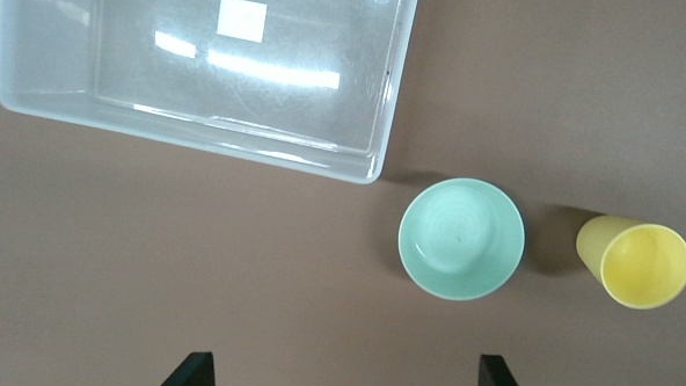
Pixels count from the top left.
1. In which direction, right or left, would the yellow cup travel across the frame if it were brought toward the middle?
left
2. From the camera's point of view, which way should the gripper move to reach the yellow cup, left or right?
right
